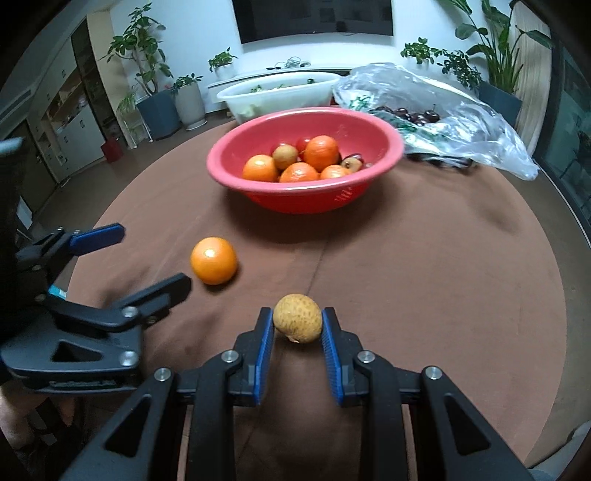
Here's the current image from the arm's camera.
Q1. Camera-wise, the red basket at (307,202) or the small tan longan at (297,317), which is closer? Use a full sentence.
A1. The nearer to the camera, of the red basket at (307,202) and the small tan longan at (297,317), is the small tan longan.

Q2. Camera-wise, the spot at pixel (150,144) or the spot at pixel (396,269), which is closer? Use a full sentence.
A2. The nearer to the camera, of the spot at pixel (150,144) and the spot at pixel (396,269), is the spot at pixel (396,269).

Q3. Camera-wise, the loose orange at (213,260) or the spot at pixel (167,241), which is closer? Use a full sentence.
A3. The nearer to the camera, of the loose orange at (213,260) and the spot at pixel (167,241), is the loose orange at (213,260).

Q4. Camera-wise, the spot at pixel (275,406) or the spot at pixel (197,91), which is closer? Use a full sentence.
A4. The nearer to the camera, of the spot at pixel (275,406) and the spot at pixel (197,91), is the spot at pixel (275,406).

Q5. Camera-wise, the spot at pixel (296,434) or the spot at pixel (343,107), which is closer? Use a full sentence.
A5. The nearer to the camera, of the spot at pixel (296,434) and the spot at pixel (343,107), is the spot at pixel (296,434).

